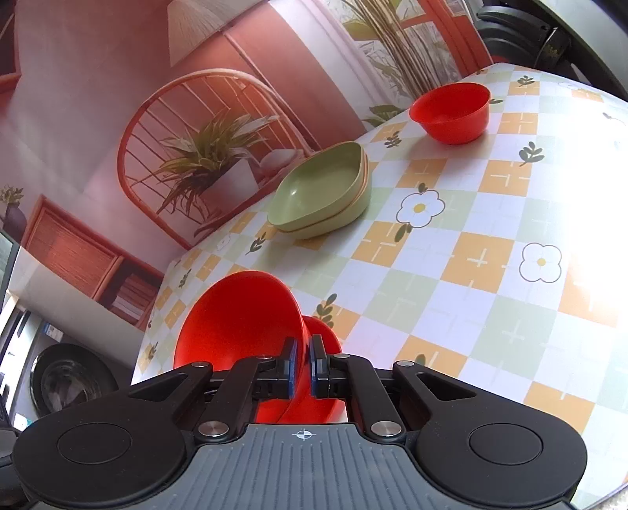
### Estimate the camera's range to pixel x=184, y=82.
0.471 metres

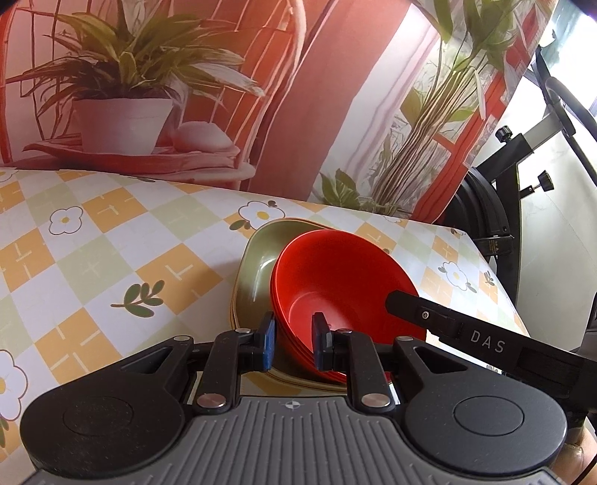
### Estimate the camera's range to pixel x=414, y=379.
0.068 metres

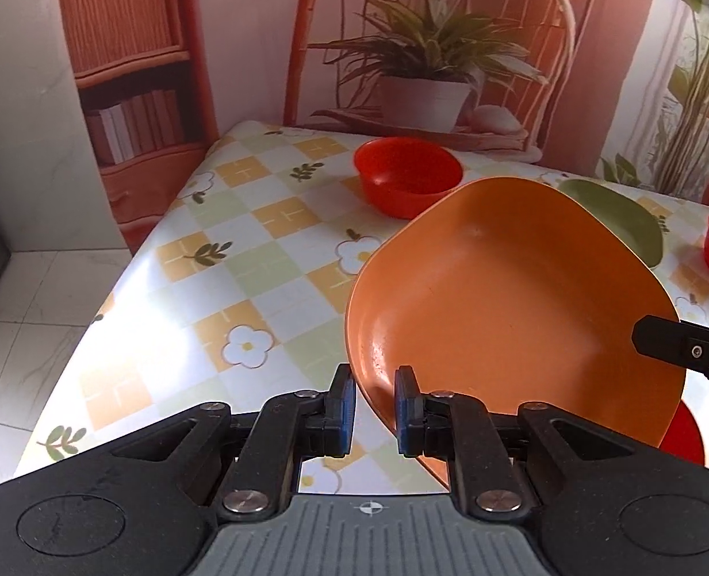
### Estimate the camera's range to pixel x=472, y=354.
0.191 metres

